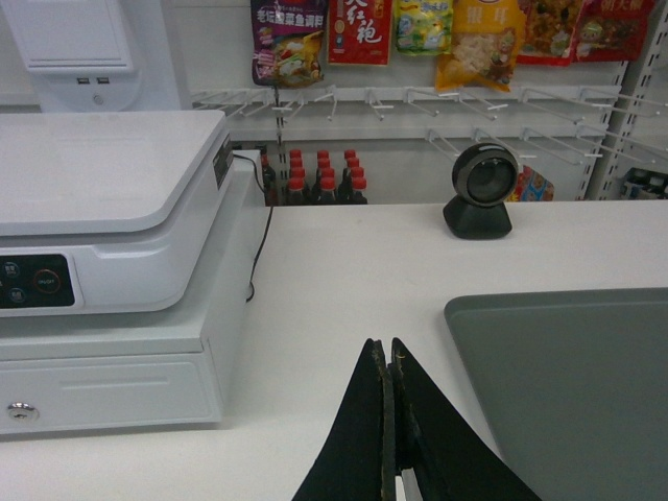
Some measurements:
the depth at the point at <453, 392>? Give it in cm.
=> Looking through the camera, the point at <453, 392> is about 38.3 centimeters away.
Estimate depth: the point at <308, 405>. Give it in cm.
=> The depth of the point at <308, 405> is 37.2 centimeters.
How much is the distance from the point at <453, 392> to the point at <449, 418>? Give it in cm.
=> Straight-line distance, the point at <453, 392> to the point at <449, 418>: 33.3 centimeters.
